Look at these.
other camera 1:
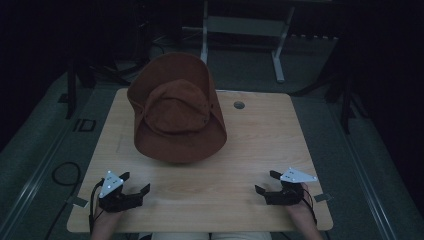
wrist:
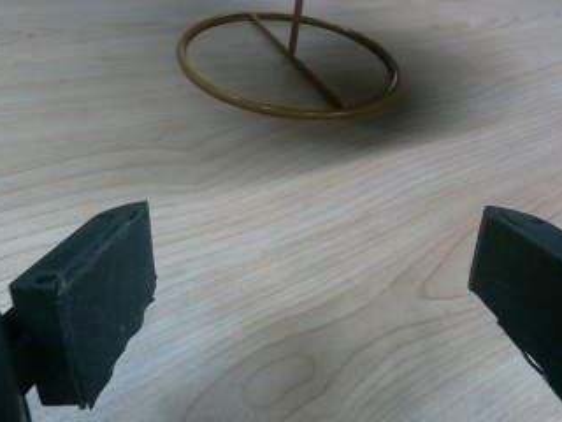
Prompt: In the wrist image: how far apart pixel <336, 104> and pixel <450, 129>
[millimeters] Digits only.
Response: 73

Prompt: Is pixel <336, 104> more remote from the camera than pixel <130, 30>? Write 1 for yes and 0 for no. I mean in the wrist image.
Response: 0

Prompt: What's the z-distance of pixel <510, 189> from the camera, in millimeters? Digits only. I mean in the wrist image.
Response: 203

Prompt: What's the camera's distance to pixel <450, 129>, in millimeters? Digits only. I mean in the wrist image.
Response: 239

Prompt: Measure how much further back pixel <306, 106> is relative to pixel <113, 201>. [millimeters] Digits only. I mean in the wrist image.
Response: 74

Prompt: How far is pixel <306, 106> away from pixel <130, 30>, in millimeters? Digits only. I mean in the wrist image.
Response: 153

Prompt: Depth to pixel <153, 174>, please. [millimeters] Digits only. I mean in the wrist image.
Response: 178

